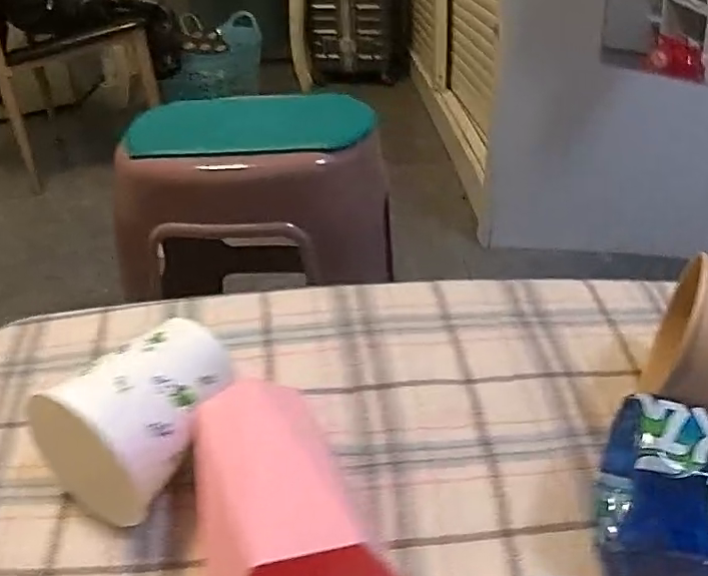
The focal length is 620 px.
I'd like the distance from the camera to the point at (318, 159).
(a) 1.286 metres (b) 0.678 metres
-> b
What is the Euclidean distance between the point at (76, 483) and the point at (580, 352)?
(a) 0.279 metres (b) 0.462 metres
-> a
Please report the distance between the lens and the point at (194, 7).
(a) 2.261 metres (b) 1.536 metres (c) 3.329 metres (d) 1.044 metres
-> a
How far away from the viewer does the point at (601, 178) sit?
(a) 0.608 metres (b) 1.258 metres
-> b
